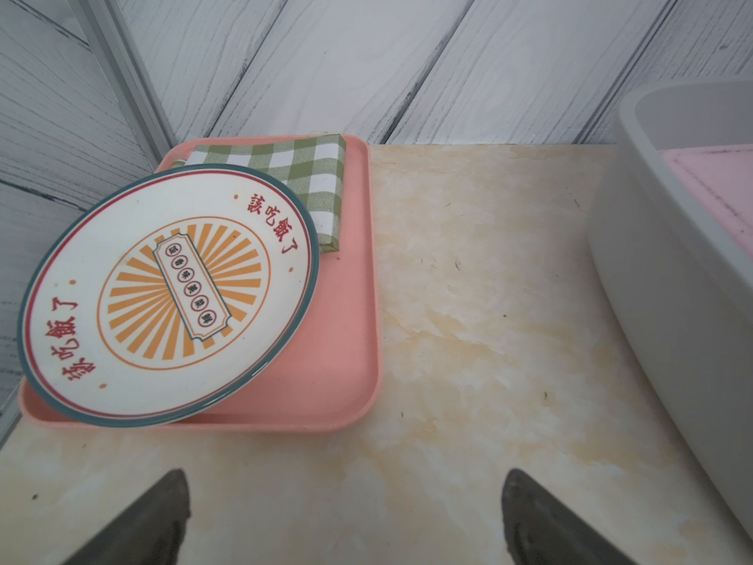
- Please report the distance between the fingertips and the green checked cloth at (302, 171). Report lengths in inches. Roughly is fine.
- approximately 10 inches
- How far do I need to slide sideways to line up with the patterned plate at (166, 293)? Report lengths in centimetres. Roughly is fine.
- 12 centimetres left
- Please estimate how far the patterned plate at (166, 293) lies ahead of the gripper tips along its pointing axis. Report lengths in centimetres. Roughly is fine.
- approximately 14 centimetres
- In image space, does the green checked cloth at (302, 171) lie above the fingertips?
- yes
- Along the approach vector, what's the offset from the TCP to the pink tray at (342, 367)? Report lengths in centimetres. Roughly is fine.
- approximately 10 centimetres
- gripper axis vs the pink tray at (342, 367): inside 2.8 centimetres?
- no
